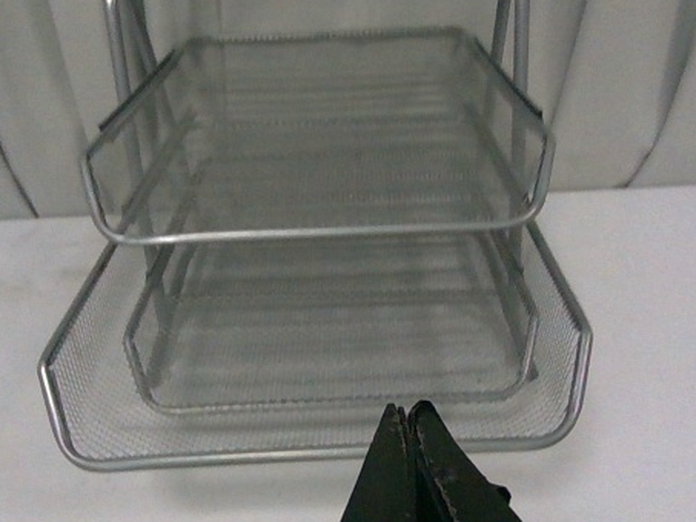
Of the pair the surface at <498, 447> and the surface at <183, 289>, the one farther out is the surface at <183, 289>.
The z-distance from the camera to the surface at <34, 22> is 54.2 cm.
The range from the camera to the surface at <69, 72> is 55.6 cm.
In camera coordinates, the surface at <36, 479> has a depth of 38.1 cm.
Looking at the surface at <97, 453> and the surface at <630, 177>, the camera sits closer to the surface at <97, 453>.
